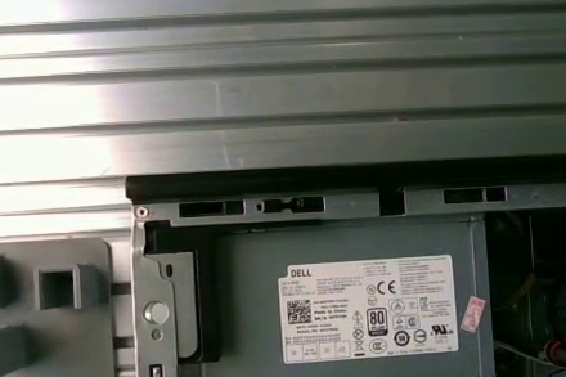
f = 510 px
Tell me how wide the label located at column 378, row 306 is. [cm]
About 4.2 centimetres across.
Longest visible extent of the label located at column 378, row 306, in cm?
It comes to about 7.7 centimetres.
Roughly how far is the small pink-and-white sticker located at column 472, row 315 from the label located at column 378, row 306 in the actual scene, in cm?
Just about 4.2 centimetres.
